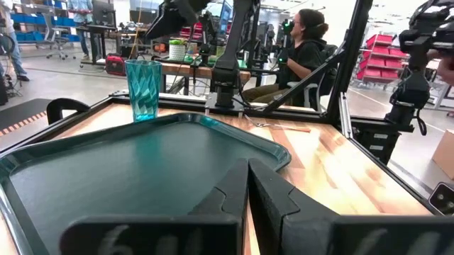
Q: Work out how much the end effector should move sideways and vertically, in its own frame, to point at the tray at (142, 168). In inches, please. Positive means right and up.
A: [-6.5, -6.0]
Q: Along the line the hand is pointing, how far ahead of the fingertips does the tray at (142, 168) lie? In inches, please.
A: 10.5
